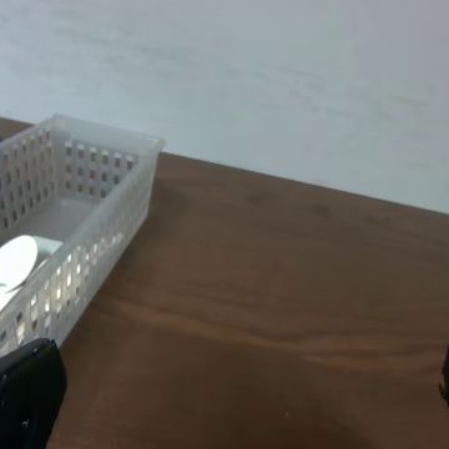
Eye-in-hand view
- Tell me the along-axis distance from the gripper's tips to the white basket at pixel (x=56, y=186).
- around 34.5 cm
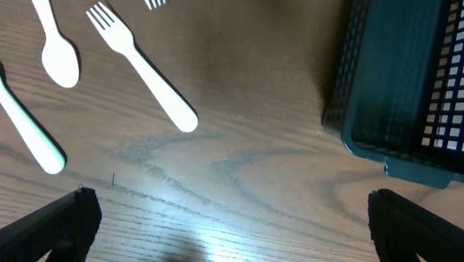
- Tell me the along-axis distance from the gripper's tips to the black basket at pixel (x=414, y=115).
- around 20.4 cm
